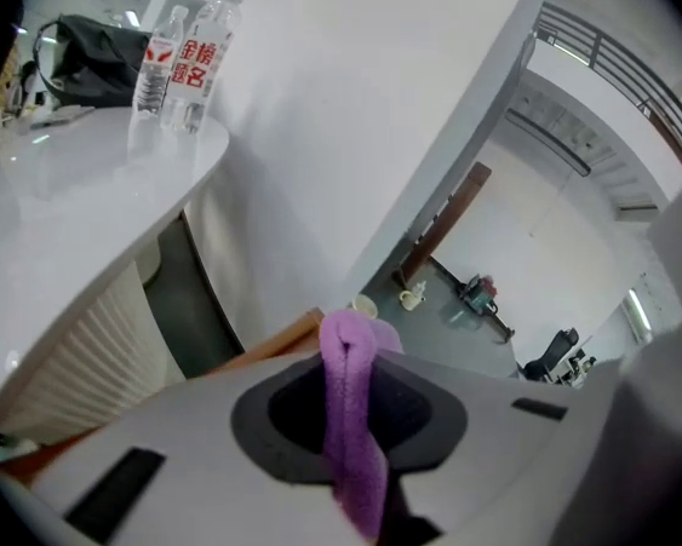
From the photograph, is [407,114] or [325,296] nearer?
[407,114]

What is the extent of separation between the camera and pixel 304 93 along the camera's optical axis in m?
0.203

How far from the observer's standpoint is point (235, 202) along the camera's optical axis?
39.4 centimetres

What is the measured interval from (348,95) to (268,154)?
0.183 meters

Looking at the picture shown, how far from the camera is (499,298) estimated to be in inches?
85.43

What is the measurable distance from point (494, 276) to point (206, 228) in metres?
3.147

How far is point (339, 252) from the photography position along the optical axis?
0.232m

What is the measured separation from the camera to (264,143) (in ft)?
0.924

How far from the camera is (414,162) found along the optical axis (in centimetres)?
15.2

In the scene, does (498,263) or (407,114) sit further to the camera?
(498,263)

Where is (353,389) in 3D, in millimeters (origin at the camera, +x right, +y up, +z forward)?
(7, -64, 91)

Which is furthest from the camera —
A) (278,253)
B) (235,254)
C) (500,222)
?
(500,222)

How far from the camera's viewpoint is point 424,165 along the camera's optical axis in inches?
6.12

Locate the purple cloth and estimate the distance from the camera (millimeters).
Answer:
[349,403], 91 millimeters

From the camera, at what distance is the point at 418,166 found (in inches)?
5.98

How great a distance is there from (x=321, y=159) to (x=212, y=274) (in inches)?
26.66

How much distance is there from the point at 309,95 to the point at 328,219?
0.658ft

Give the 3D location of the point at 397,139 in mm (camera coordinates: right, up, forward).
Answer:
(59, 136, 154)
